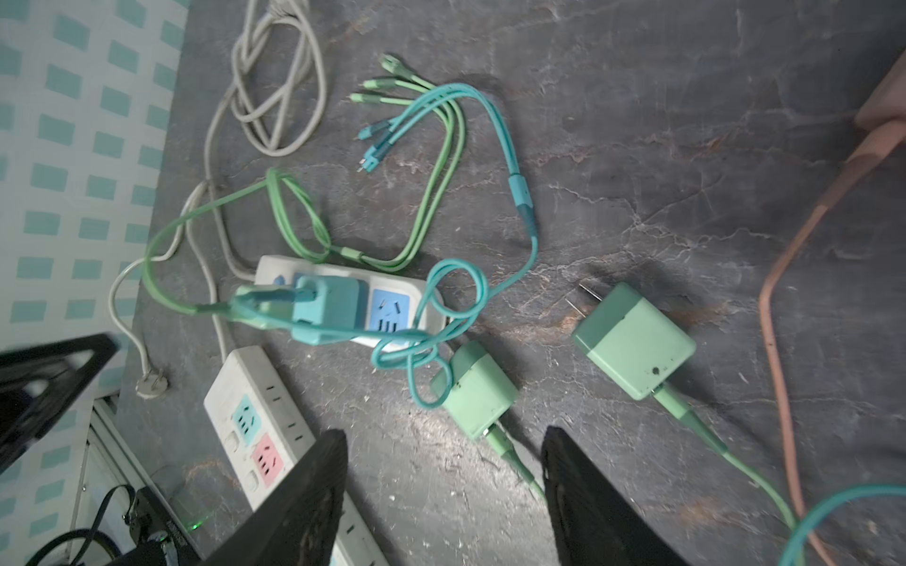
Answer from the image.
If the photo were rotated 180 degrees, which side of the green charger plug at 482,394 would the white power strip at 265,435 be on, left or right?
right

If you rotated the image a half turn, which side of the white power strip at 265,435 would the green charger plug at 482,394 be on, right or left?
left

